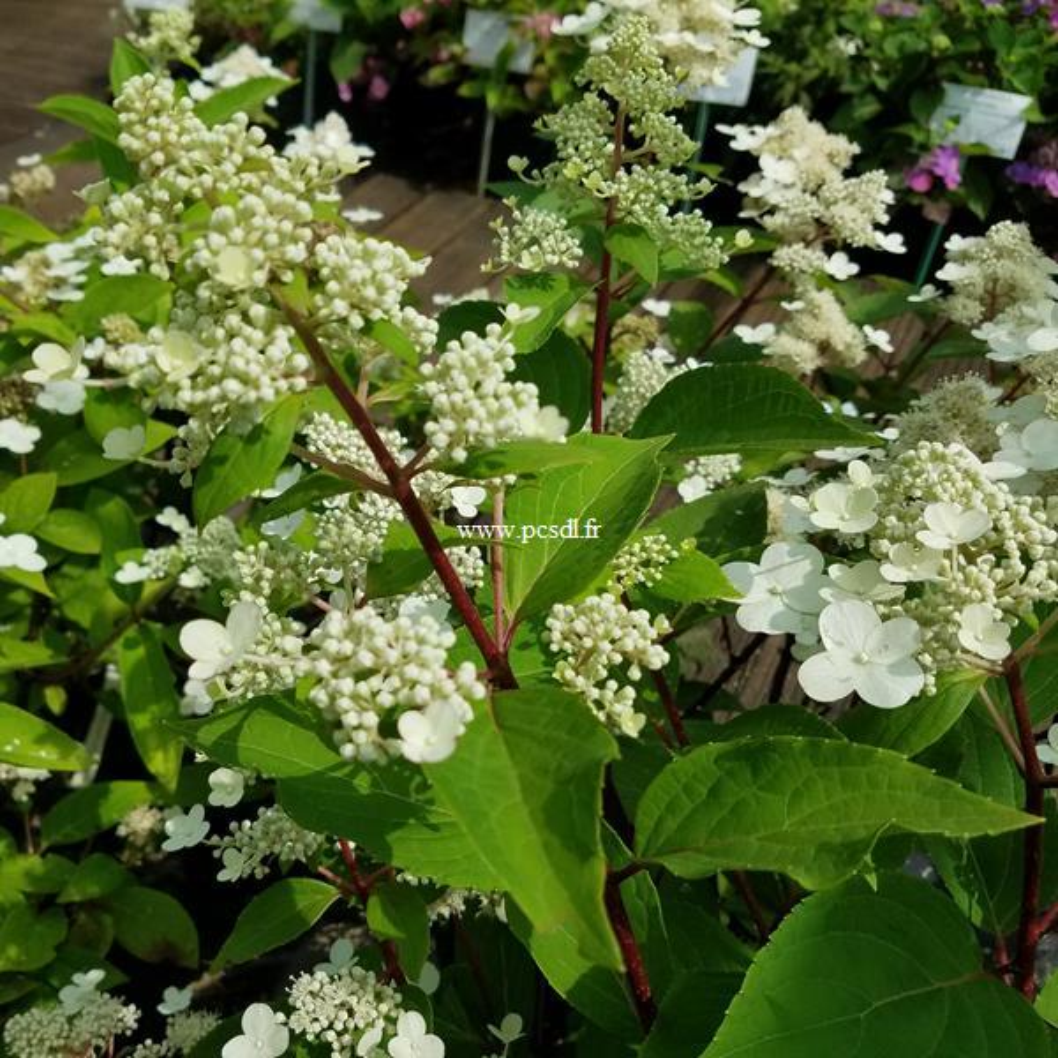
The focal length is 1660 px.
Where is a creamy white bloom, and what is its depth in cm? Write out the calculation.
Pixel: (863, 658)
Edges: (808, 658), (917, 663)
Apparent size = √((917 - 808)² + (663 - 658)²) = 109 px
Actual size ≈ 3.4 cm
Depth = focal length · actual size / apparent size = 1660 · 3.4 / 109 = 51.8 cm
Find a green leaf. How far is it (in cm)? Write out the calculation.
Pixel: (801, 808)
Edges: (639, 815), (1027, 815)
Apparent size = 1027 - 639 = 388 px
Actual size ≈ 11.7 cm
Depth = focal length · actual size / apparent size = 1660 · 11.7 / 388 = 50.1 cm
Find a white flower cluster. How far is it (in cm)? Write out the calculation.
Pixel: (390, 685)
Edges: (311, 635), (462, 730)
Apparent size = √((462 - 311)² + (730 - 635)²) = 178 px
Actual size ≈ 4.9 cm
Depth = focal length · actual size / apparent size = 1660 · 4.9 / 178 = 45.7 cm
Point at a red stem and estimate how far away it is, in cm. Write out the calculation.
Pixel: (404, 499)
Edges: (277, 295), (514, 686)
Apparent size = √((514 - 277)² + (686 - 295)²) = 457 px
Actual size ≈ 13.5 cm
Depth = focal length · actual size / apparent size = 1660 · 13.5 / 457 = 49.0 cm
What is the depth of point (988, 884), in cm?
62.8
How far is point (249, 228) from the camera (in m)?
0.449
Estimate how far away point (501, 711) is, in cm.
46.6
